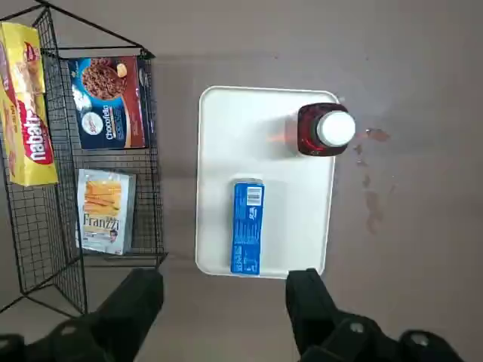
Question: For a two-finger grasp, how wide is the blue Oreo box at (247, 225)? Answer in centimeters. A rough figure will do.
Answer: About 5cm.

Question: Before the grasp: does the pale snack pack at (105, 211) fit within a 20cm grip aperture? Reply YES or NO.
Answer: YES

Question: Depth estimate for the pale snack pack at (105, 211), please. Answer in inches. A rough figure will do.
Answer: About 22in from the camera.

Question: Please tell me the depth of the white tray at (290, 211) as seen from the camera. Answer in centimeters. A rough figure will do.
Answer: 59cm or so.

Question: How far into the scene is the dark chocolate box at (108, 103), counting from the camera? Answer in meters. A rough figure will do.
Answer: Somewhere near 0.51m.

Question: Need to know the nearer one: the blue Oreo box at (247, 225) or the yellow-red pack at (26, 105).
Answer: The yellow-red pack, I think.

